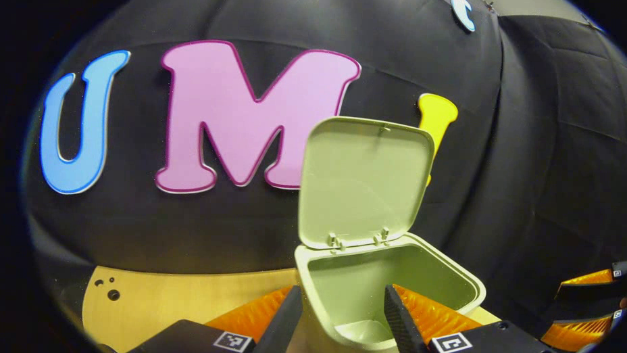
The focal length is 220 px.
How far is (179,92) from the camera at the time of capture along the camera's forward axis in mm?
286

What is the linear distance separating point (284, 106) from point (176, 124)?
19.4 cm

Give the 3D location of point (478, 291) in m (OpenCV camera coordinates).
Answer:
(0.191, 0.152, 0.163)

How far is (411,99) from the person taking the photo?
0.449m

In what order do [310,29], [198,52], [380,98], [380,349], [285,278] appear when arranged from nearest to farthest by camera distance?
[380,349] → [198,52] → [310,29] → [380,98] → [285,278]

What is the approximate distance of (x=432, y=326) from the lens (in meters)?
0.071

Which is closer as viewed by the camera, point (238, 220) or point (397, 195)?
point (397, 195)

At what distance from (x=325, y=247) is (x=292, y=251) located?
0.818 ft

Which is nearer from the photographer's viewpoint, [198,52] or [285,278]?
[198,52]

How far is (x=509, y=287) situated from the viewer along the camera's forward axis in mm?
454

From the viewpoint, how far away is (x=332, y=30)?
33.0cm

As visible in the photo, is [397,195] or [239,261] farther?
[239,261]

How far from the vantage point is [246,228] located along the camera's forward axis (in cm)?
43.6

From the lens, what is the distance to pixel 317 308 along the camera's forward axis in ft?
0.563

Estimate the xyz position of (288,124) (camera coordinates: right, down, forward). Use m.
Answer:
(-0.047, -0.106, 0.379)

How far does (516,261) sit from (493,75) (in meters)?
0.827

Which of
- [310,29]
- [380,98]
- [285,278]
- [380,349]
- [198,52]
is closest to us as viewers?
[380,349]

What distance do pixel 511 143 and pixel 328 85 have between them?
0.713m

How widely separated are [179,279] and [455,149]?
0.938m

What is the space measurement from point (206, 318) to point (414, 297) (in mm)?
471

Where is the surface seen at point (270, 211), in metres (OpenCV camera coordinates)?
(-0.091, 0.081, 0.439)

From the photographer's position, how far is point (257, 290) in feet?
1.507

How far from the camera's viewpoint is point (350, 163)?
26.2 centimetres
